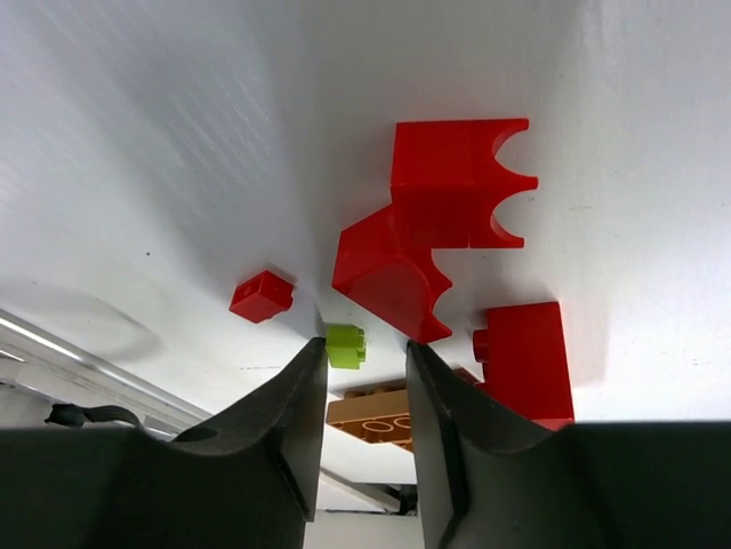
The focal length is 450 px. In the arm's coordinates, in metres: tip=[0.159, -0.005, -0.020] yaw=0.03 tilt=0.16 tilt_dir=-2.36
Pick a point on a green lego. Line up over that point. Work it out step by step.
Green lego: pixel (346, 340)
Spot straight below the gripper: (365, 345)
Error right in the image: about -0.006 m
Error up in the image: about 0.008 m
Image right, in the arm's axes = (cos(yaw), sin(yaw)) = (cos(0.03), sin(0.03)) = (1.000, 0.030)
Image up, in the arm's axes = (-sin(yaw), cos(yaw)) = (-0.030, 1.000)
Move = error right * image right + error up * image up = -0.006 * (1.000, 0.030) + 0.008 * (-0.030, 1.000) = (-0.006, 0.008) m
Target = tip + move = (0.159, -0.005) + (-0.006, 0.008) = (0.153, 0.003) m
Length of the move = sqrt((-0.006)^2 + 0.008^2) = 0.010 m
Lined up before moving (within 0.02 m)? 0.010 < 0.02, so yes
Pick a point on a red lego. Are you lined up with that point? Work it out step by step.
Red lego: pixel (263, 296)
Spot straight below the gripper: (365, 345)
Error right in the image: about -0.026 m
Error up in the image: about 0.036 m
Image right, in the arm's axes = (cos(yaw), sin(yaw)) = (cos(0.03), sin(0.03)) = (1.000, 0.030)
Image up, in the arm's axes = (-sin(yaw), cos(yaw)) = (-0.030, 1.000)
Move = error right * image right + error up * image up = -0.026 * (1.000, 0.030) + 0.036 * (-0.030, 1.000) = (-0.027, 0.035) m
Target = tip + move = (0.159, -0.005) + (-0.027, 0.035) = (0.132, 0.030) m
Length of the move = sqrt((-0.027)^2 + 0.035^2) = 0.044 m
Lined up (within 0.02 m)? 0.044 >= 0.02, so no
